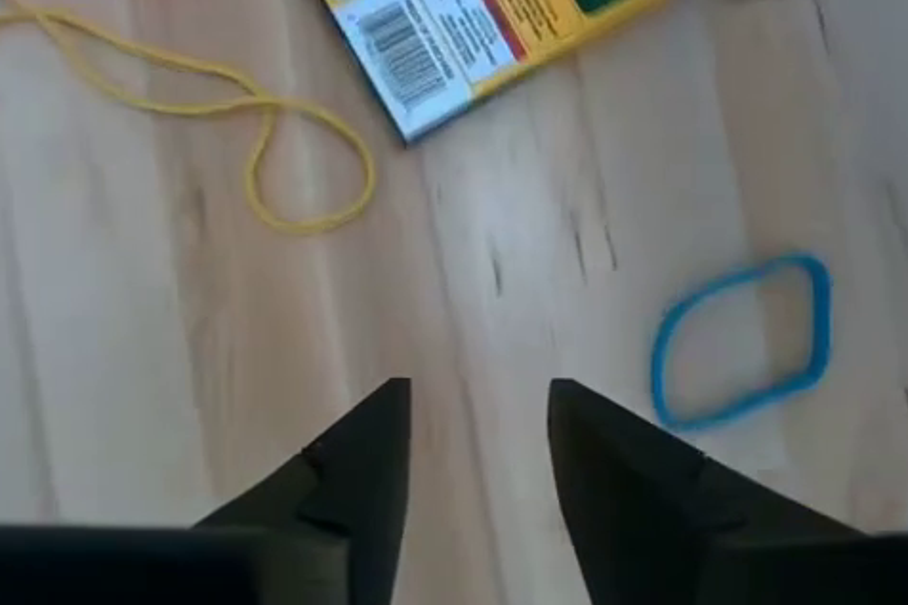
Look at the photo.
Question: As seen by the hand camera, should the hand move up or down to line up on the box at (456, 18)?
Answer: Up

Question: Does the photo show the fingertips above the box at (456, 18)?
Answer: No

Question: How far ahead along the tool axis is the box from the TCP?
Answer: 10.0 centimetres

